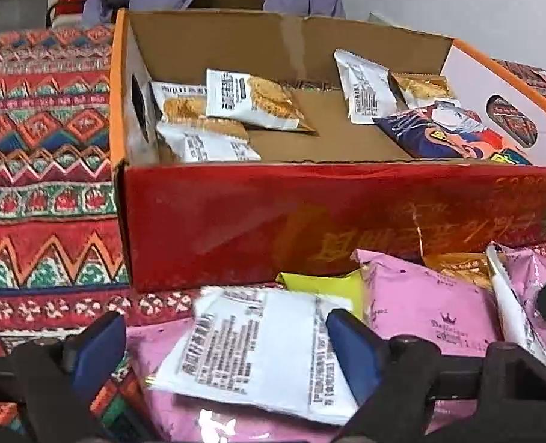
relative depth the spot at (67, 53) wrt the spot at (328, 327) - 10.1 inches
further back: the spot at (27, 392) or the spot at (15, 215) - the spot at (15, 215)
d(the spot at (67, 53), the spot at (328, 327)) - 15.6 inches
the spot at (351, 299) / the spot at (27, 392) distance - 5.5 inches
